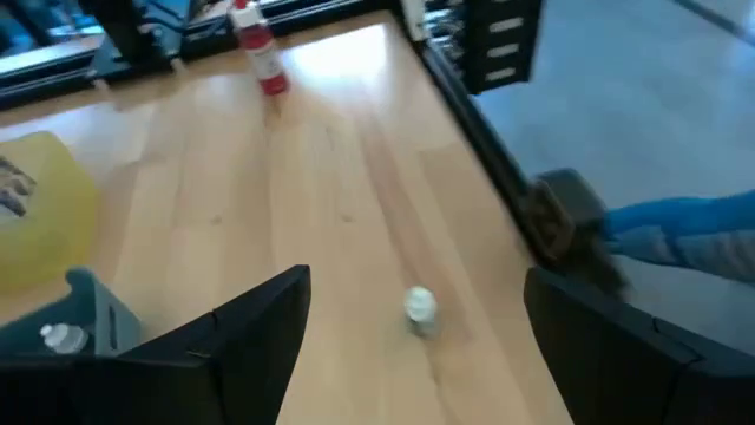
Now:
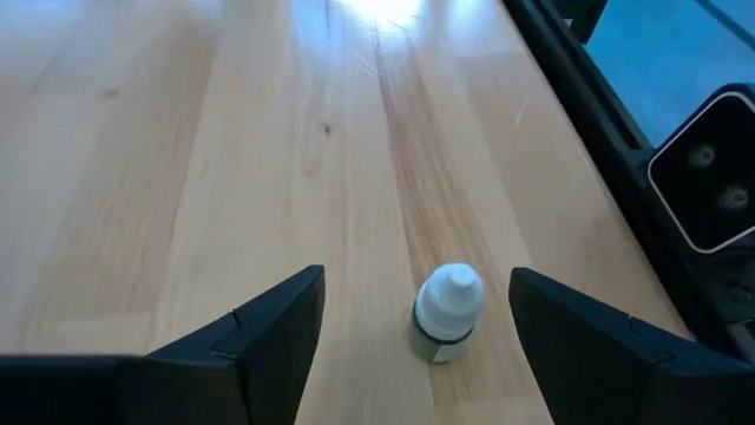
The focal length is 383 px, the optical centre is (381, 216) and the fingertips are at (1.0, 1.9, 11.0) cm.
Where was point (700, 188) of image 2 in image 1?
[543, 224]
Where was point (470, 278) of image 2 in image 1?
[423, 293]
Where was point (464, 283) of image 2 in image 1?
[421, 295]
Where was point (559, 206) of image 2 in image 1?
[485, 238]
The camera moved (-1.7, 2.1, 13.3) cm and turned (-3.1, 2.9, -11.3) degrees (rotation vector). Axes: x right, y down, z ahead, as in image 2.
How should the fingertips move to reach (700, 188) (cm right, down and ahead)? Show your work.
Same point in image 1: (543, 224)
Lens distortion: small
With the camera's turn undone = (543, 224) rotated by (3.1, -2.9, 11.3) degrees = (518, 232)
Disparity in x = 518 - 700 = -182 px
Pixels from centre = 518 - 381 = 137 px
Depth = (focal length × move right - pixels from centre × move ahead) / disparity = (383 × (-1.7) - 137 × 13.3) / (-182) = (-651.1 - 1822.1) / (-182) = -2473.2 / (-182) = 13.6 cm
Right of the camera ≈ 11.5 cm
Down from the camera ≈ -1.0 cm
Offset = (right, down, depth) - fingertips = (11.5, -1.0, 13.6) - (1.0, 1.9, 11.0) = (10.5, -2.9, 2.6) cm
Is that point where the fingertips would close? no
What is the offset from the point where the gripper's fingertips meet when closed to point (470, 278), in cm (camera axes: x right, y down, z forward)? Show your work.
Same point in image 1: (423, 293)
Lens distortion: small
With the camera's turn undone = (423, 293) rotated by (3.1, -2.9, 11.3) degrees = (390, 276)
Disparity in x = 390 - 470 = -80 px
Pixels from centre = 390 - 381 = 9 px
Depth = (focal length × move right - pixels from centre × move ahead) / disparity = (383 × (-1.7) - 9 × 13.3) / (-80) = (-651.1 - 119.7) / (-80) = -770.8 / (-80) = 9.6 cm
Right of the camera = (x - centre x) × depth / focal length = (470 - 381) × 9.6 / 383 = 2.2 cm
Down from the camera = (y - centre y) × depth / focal length = (278 - 216) × 9.6 / 383 = 1.6 cm
Offset = (right, down, depth) - fingertips = (2.2, 1.6, 9.6) - (1.0, 1.9, 11.0) = (1.2, -0.3, -1.4) cm
Is that point where the fingertips would close? yes
